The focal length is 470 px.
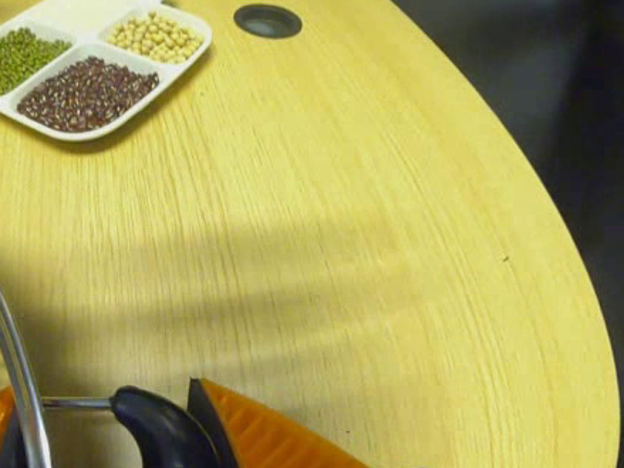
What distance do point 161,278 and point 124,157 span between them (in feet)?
0.280

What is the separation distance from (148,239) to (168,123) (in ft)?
0.291

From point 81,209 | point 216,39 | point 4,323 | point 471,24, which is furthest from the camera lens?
point 471,24

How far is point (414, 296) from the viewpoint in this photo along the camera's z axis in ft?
0.721

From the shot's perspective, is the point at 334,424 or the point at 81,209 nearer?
the point at 334,424

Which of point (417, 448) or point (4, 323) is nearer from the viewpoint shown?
point (4, 323)

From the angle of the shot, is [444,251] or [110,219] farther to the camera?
[444,251]

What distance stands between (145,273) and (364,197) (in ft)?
0.402

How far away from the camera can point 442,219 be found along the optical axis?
0.819ft

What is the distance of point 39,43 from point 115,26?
6.0cm

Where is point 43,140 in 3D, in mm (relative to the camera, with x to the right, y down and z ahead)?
(-153, -63, 226)

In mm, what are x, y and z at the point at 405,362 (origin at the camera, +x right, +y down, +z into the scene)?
(47, 63, 200)

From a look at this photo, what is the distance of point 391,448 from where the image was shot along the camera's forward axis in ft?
0.580

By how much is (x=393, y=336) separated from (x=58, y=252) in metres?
0.164

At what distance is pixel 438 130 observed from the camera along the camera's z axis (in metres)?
0.292

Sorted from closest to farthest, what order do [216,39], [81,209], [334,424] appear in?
[334,424] < [81,209] < [216,39]

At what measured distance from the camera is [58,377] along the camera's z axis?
16.2cm

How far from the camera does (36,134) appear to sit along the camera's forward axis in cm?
22.7

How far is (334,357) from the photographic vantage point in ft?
0.639

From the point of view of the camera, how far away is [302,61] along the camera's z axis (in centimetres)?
30.6

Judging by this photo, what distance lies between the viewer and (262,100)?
27.4 centimetres

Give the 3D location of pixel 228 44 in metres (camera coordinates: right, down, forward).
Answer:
(-0.051, -0.154, 0.304)

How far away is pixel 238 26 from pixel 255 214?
0.636ft
